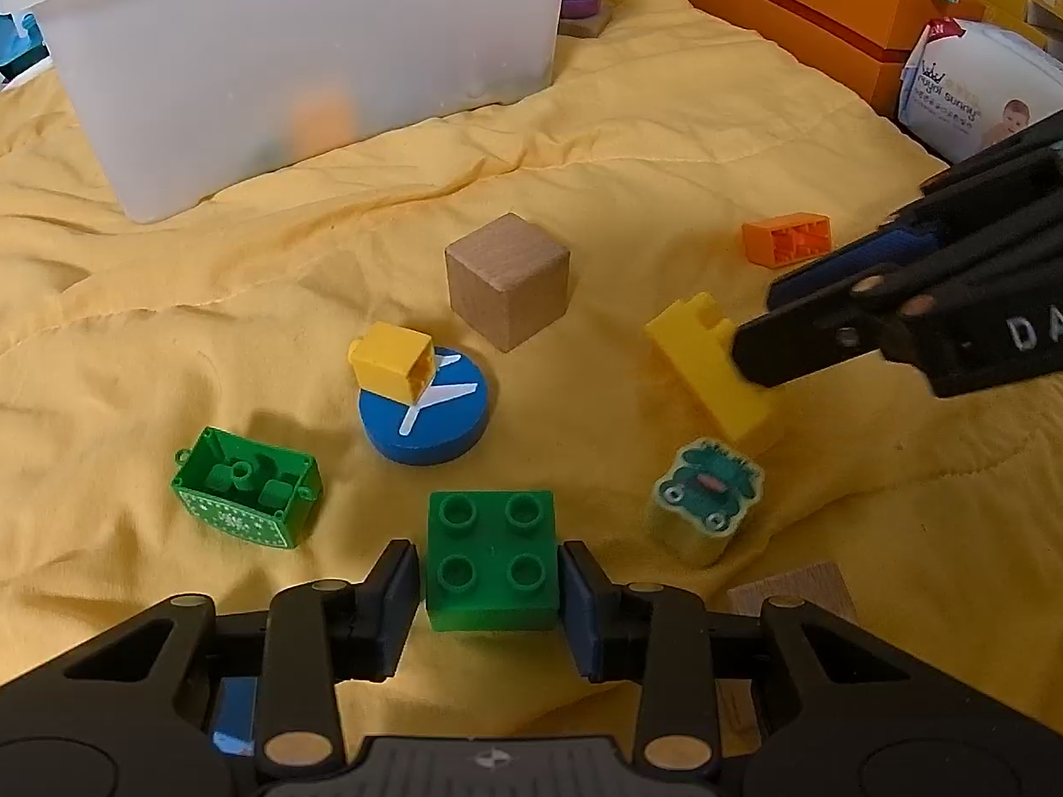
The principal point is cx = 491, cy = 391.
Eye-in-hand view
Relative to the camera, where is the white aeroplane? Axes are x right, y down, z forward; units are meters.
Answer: -0.017, -0.001, 0.182
